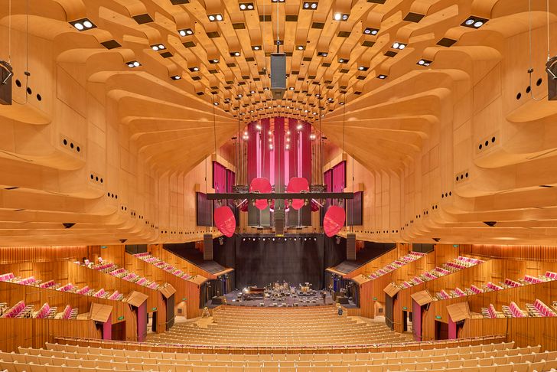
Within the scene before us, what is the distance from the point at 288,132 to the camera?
21.9m

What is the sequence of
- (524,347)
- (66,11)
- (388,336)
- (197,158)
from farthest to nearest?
1. (197,158)
2. (388,336)
3. (524,347)
4. (66,11)

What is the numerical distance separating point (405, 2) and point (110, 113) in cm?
628

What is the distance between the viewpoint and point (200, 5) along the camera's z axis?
5926mm

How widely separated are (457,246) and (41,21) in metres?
17.2

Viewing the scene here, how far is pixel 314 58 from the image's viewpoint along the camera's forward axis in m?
8.33

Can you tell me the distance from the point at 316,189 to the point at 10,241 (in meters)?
9.11

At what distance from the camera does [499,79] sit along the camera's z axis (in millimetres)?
5531

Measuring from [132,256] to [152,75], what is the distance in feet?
41.4

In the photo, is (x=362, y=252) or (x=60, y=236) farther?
(x=362, y=252)

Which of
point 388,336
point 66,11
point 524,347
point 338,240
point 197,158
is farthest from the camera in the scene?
point 338,240

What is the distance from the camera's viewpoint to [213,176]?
21781 mm

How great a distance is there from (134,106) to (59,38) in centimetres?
369

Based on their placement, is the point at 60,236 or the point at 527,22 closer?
the point at 527,22

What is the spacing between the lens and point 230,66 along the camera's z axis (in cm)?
786

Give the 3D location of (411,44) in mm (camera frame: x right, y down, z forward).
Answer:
(2129, -2263, 6312)

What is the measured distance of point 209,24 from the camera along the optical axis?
5902 mm

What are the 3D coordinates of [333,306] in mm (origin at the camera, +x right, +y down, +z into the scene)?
(2587, 5620, 18359)

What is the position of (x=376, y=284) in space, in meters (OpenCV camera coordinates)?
(4.44, 4.44, 17.77)

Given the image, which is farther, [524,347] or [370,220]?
[370,220]

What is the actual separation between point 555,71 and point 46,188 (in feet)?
22.1

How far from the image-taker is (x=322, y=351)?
9430 mm

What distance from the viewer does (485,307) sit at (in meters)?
12.4
